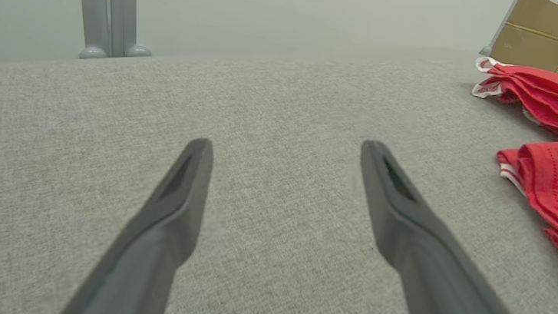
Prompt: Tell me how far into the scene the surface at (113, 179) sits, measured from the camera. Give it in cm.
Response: About 19.1 cm.

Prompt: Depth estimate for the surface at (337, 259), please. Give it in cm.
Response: About 18.3 cm.

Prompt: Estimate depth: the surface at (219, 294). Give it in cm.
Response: About 15.7 cm.

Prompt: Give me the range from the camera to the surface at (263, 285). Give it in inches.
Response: About 6.5 in.

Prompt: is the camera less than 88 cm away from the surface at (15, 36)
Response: Yes.

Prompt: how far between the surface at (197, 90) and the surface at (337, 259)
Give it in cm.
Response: About 16.7 cm.

